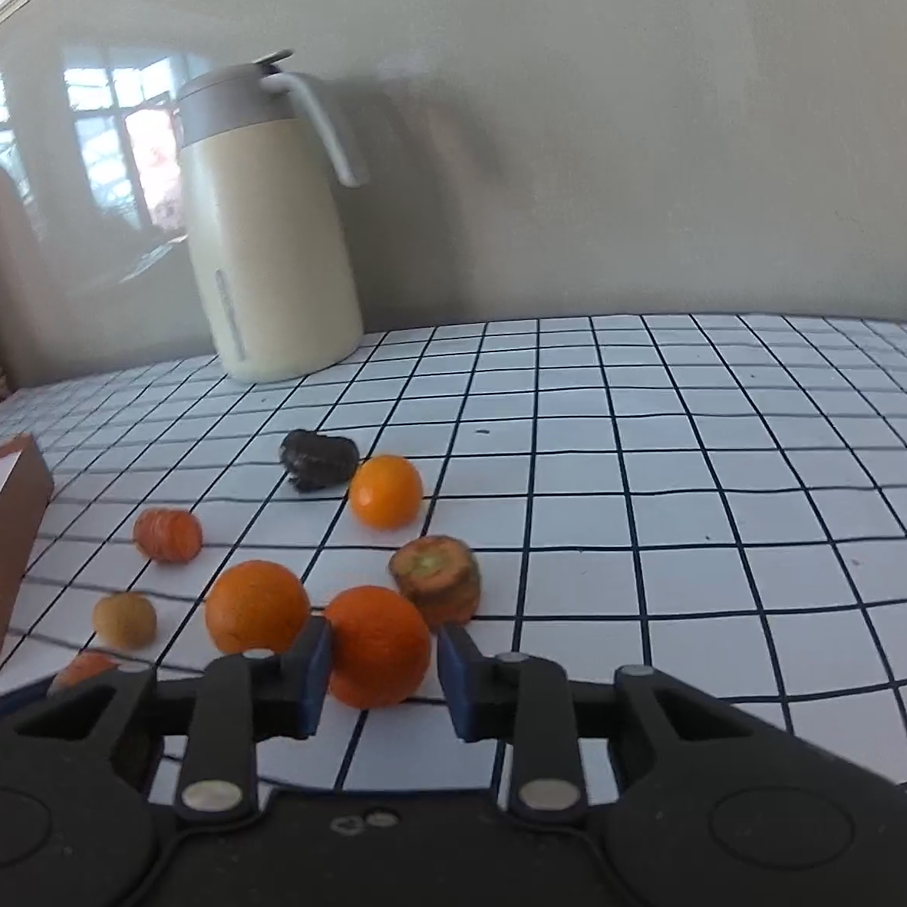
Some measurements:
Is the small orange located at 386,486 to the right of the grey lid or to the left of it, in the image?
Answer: right
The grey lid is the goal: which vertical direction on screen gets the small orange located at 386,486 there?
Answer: up
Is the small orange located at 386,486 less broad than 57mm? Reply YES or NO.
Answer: YES
